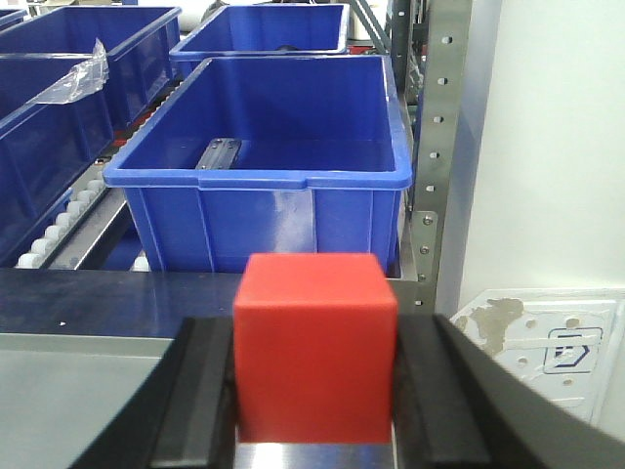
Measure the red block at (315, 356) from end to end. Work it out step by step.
Actual size ≈ 4.3 cm
Edge pixels: (315, 254), (315, 442)
Size in pixels = 442 − 254 = 188 px
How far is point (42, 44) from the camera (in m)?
1.219
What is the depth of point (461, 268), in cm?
81.0
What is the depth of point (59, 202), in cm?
82.0
